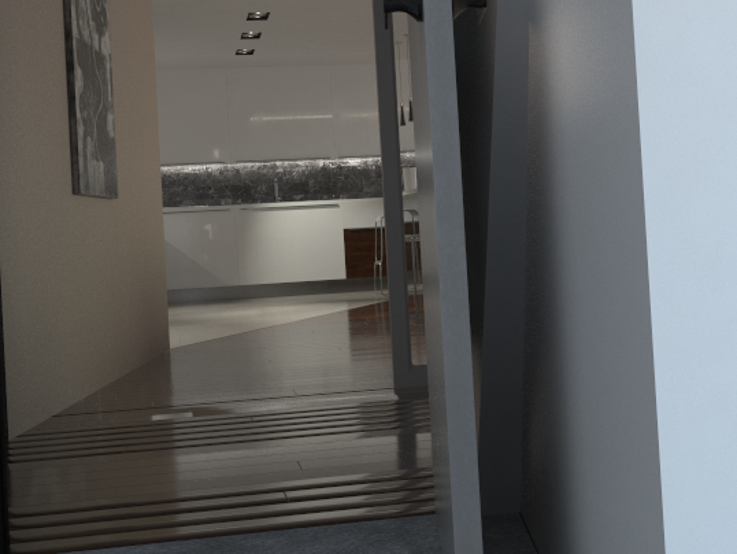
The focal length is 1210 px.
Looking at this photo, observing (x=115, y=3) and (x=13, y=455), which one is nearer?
(x=13, y=455)

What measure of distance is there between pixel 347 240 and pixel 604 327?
11.6m

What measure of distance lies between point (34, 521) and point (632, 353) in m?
2.00

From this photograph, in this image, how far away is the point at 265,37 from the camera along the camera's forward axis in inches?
441

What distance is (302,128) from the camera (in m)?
13.2

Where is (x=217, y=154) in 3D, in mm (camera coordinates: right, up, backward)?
(-1632, 1330, -13065)

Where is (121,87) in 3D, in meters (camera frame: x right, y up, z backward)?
(-1.27, 0.98, -6.20)

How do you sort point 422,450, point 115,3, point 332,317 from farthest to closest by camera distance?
point 332,317 → point 115,3 → point 422,450

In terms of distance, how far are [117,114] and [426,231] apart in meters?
4.22

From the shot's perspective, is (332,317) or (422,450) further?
(332,317)

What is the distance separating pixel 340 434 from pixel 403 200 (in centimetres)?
130

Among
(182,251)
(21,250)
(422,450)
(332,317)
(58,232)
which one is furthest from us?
(182,251)

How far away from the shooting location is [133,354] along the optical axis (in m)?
6.22

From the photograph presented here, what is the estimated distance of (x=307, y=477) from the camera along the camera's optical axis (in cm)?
317

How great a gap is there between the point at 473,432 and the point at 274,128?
11.6m

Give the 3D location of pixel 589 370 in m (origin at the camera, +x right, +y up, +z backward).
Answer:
(0.28, -0.12, -1.52)

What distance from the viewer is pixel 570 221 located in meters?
1.61

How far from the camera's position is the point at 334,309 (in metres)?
10.2

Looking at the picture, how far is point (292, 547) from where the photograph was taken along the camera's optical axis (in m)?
2.47

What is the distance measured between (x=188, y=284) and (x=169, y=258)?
0.34 m

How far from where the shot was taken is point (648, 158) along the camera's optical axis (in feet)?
3.66

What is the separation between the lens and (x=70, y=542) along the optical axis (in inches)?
104

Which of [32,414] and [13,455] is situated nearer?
[13,455]
